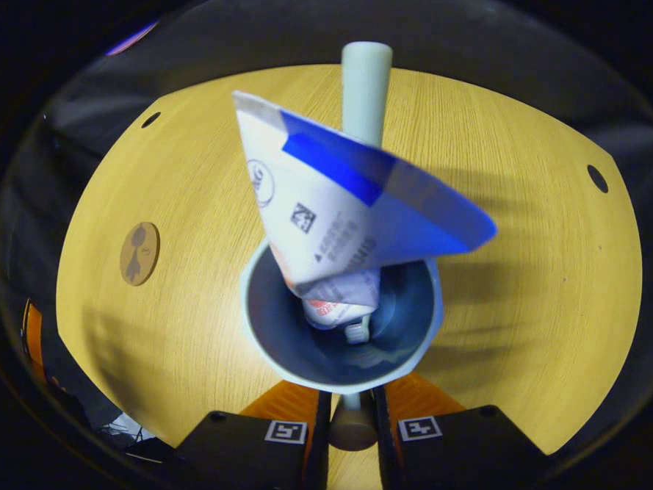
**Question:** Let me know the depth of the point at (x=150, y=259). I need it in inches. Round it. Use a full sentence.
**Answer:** Measured from the camera, the point at (x=150, y=259) is 9 in away.

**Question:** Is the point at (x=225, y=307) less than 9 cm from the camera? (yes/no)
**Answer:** no

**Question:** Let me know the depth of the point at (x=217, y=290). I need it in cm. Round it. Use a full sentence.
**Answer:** The distance between the lens and the point at (x=217, y=290) is 20 cm.

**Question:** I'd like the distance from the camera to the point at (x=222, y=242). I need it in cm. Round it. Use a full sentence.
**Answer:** The range from the camera to the point at (x=222, y=242) is 21 cm.

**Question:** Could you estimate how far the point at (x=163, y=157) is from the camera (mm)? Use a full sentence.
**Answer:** The distance between the lens and the point at (x=163, y=157) is 278 mm.

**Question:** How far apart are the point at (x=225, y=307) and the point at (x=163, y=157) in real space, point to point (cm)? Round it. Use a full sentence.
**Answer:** The point at (x=225, y=307) and the point at (x=163, y=157) sit about 29 cm from each other.

